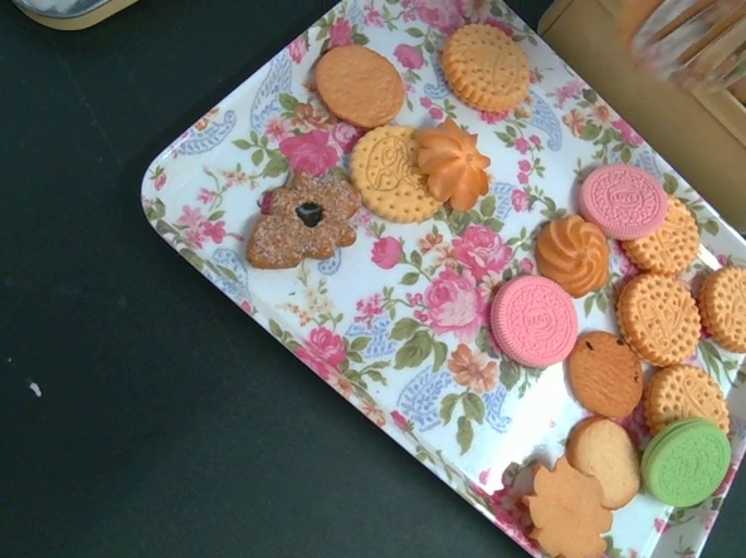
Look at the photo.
**Question:** Edge to edge, how wide is the orange swirl cookie seen at 573,245, in centimeters?
**Answer:** Around 4.1 centimetres.

**Question:** Quick one: depth of the pink cookie seen at 532,313, in centimeters?
**Answer:** Around 26.0 centimetres.

**Question:** Compute the depth of the orange swirl cookie seen at 573,245 in camera coordinates. In centimeters, please.
**Answer:** Around 27.0 centimetres.

